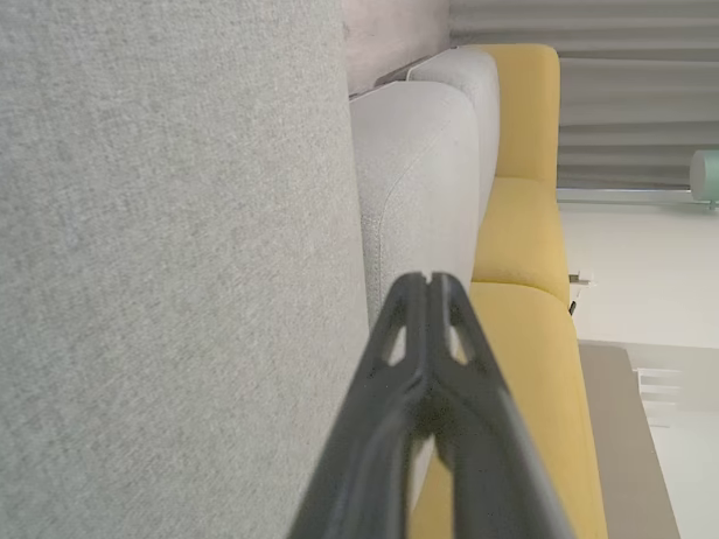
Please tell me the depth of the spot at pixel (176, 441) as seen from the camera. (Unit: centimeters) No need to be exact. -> 21 cm
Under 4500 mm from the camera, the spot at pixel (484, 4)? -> yes
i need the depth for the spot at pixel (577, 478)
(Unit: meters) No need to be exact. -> 1.03 m
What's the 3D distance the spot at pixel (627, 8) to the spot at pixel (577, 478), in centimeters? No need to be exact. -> 302 cm
